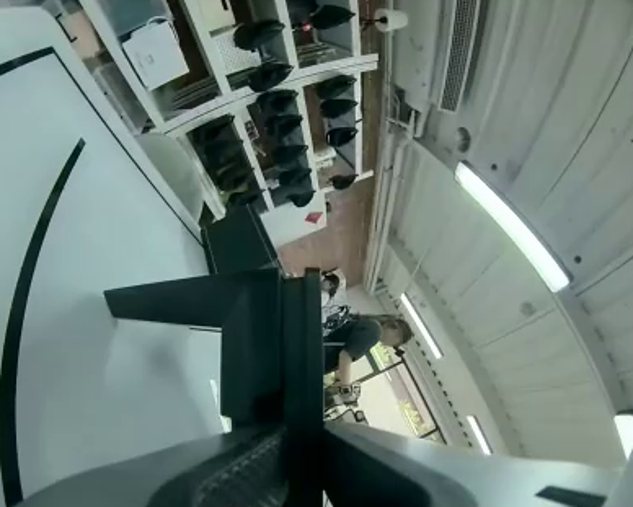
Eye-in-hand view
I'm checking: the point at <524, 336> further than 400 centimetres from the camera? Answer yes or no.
No.
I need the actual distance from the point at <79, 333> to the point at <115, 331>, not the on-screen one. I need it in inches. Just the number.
1.0
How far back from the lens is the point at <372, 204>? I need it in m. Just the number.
3.998
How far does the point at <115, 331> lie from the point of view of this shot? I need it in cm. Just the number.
10.8
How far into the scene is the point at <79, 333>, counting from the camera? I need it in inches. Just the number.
3.3
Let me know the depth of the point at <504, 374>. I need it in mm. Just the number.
2504
